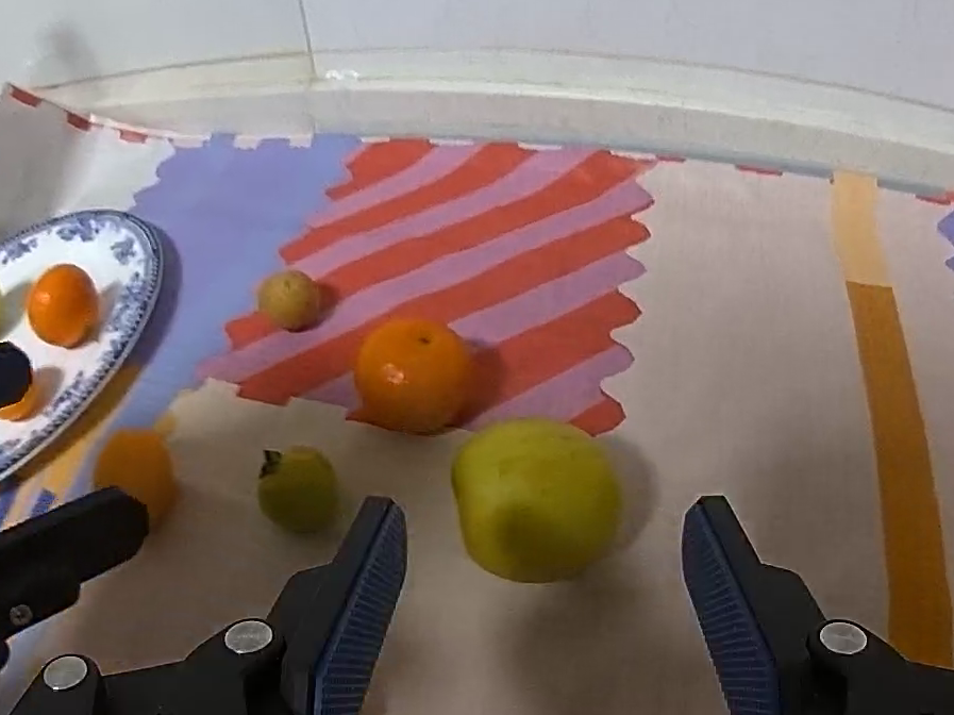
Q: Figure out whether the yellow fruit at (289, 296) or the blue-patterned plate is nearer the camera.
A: It looks like the yellow fruit is nearer.
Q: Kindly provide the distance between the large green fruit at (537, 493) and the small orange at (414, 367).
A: Around 72 mm.
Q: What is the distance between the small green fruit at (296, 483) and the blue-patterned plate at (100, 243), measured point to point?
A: Approximately 248 mm.
